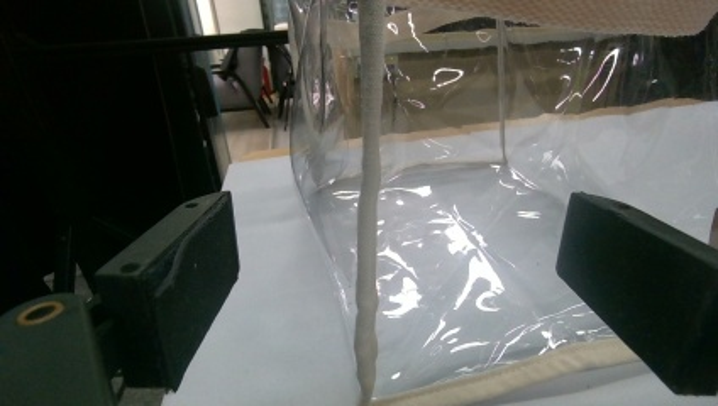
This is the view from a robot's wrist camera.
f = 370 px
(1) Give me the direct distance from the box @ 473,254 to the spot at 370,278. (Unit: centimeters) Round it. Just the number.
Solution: 14
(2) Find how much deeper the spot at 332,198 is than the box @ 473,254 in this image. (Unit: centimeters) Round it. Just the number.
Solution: 8
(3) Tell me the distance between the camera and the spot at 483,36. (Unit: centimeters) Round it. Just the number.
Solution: 37
